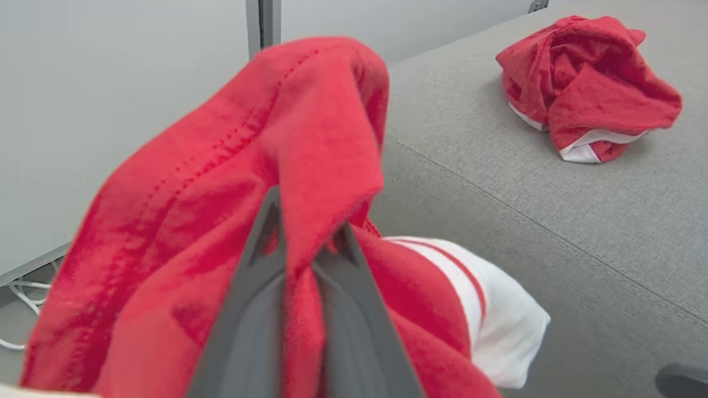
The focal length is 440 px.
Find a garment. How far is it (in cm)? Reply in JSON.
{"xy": [586, 91], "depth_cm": 41.2}
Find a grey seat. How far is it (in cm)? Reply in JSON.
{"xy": [685, 248], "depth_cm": 35.2}
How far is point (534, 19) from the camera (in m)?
0.798
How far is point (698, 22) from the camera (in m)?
0.743
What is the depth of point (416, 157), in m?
0.485
